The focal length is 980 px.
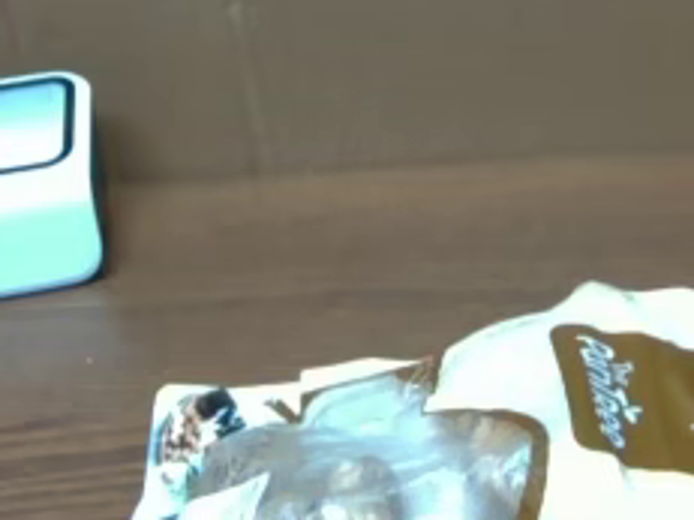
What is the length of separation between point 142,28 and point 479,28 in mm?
214

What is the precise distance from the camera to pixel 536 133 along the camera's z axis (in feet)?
2.009

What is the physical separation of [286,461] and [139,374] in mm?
151

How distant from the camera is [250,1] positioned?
60.0cm

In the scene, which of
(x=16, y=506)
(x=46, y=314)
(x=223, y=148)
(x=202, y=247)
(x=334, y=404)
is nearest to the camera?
(x=334, y=404)

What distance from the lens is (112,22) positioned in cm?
62.1

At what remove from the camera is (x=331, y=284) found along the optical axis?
20.21 inches

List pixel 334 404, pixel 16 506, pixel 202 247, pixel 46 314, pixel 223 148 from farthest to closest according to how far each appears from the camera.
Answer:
pixel 223 148, pixel 202 247, pixel 46 314, pixel 16 506, pixel 334 404

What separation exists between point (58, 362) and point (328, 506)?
0.737ft

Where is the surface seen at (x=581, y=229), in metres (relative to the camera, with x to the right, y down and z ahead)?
(0.129, -0.017, 0.531)

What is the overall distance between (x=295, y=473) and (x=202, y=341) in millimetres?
168

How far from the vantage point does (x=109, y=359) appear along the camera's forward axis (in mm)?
481

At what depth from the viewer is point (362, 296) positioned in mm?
500

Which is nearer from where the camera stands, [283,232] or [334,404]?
[334,404]

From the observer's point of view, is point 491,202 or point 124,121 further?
point 124,121

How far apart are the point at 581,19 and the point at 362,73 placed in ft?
0.459

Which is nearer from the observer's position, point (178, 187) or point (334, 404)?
point (334, 404)

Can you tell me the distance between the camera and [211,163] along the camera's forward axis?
0.658m

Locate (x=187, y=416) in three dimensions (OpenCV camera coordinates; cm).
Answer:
(-6.2, 6.1, 39.4)

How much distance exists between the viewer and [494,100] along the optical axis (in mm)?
606

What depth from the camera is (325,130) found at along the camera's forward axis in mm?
634

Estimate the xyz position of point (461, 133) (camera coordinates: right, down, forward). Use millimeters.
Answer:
(74, -82, 620)

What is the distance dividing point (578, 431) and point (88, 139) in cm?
35.9
